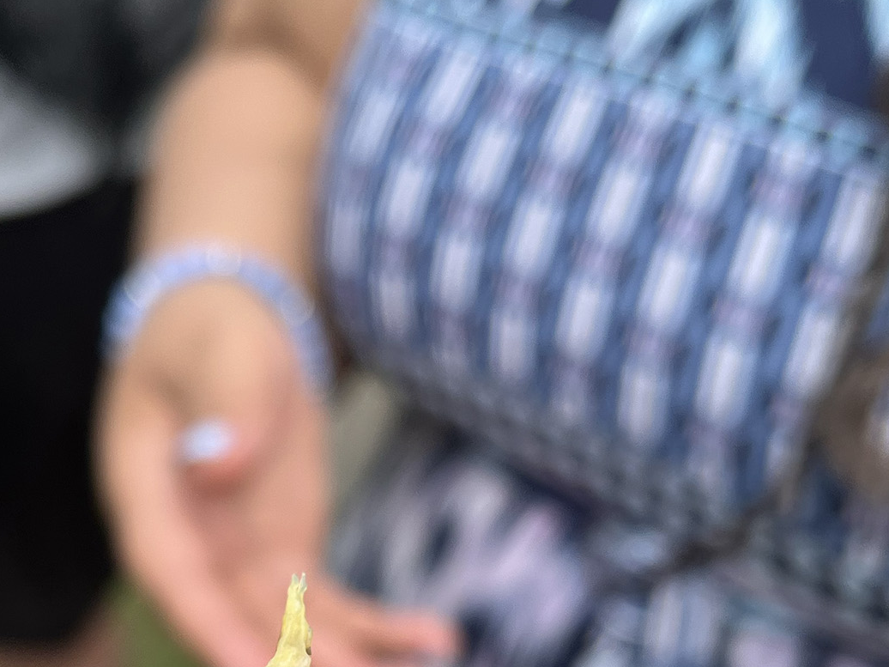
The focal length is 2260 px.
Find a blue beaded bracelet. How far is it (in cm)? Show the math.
Position in the image: (240, 272)
Endpoints: (120, 281), (322, 324)
Size in pixels = √((322 − 120)² + (324 − 281)²) = 207 px
Real size ≈ 5.7 cm
Depth = focal length × real size / size in pixels = 2260 × 5.7 / 207 = 62.2 cm
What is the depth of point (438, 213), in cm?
56.4
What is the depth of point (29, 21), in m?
0.664
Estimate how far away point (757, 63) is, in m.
0.521
